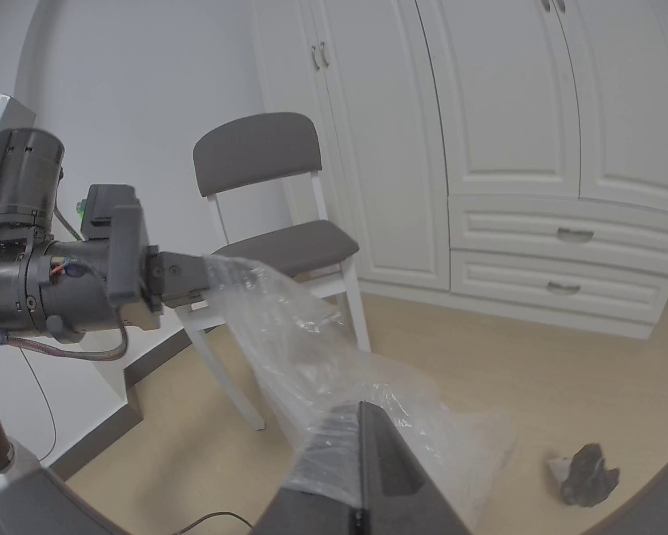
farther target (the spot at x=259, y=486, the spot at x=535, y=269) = The spot at x=535, y=269.
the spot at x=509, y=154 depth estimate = 51.2 centimeters.
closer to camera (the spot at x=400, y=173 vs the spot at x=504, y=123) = The spot at x=504, y=123.
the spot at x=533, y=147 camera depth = 46.0 centimeters.
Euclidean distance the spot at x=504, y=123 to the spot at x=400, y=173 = 36.7 centimeters.
